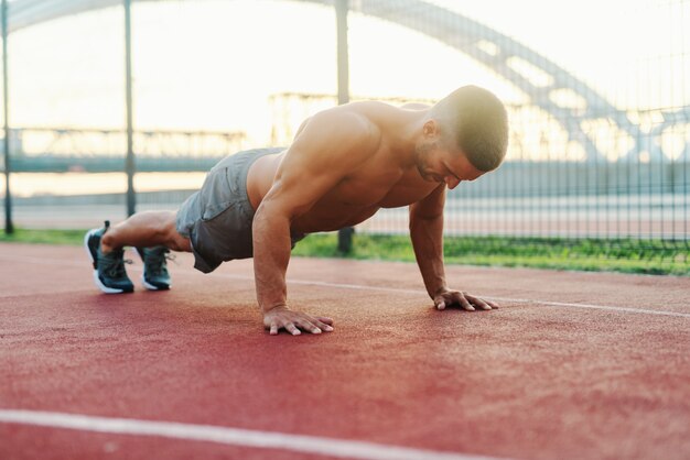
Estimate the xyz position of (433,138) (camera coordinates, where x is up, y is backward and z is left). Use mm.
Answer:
(335, -3012, -323)

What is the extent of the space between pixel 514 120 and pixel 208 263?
500cm

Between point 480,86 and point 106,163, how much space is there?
113 feet

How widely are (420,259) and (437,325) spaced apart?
0.60 meters

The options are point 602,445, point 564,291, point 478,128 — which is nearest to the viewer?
point 602,445

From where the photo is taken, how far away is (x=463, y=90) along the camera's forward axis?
9.80ft

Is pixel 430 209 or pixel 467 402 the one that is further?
pixel 430 209

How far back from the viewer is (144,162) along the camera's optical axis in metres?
34.5

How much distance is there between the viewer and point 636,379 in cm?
222

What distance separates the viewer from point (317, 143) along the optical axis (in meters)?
3.04

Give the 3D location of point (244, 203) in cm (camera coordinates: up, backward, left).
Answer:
(12, -372, 45)

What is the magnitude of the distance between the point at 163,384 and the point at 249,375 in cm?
24

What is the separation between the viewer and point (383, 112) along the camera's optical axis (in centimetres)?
328

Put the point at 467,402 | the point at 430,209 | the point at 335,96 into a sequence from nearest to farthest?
the point at 467,402 < the point at 430,209 < the point at 335,96

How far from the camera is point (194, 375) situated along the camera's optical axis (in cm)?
234

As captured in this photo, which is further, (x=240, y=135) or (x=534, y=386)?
(x=240, y=135)

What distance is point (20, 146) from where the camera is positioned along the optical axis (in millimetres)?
31250

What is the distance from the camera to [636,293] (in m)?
4.27

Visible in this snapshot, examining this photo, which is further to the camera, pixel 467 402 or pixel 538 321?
pixel 538 321

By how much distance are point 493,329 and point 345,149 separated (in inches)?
34.2

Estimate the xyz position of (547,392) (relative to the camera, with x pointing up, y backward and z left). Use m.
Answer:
(-0.41, -2.08, -0.51)

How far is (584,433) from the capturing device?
1.73m

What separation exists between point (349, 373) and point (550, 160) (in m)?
6.97
